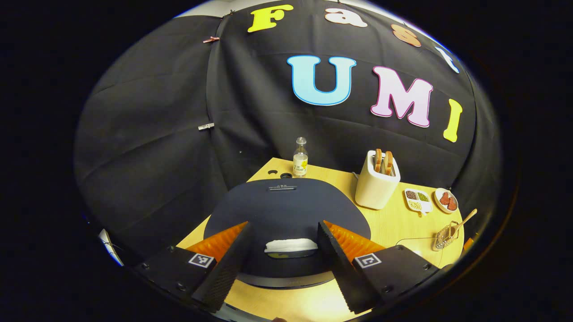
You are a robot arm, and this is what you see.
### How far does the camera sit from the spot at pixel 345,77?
49.8 cm

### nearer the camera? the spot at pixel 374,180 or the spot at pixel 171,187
the spot at pixel 374,180

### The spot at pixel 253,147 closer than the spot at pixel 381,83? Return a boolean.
false

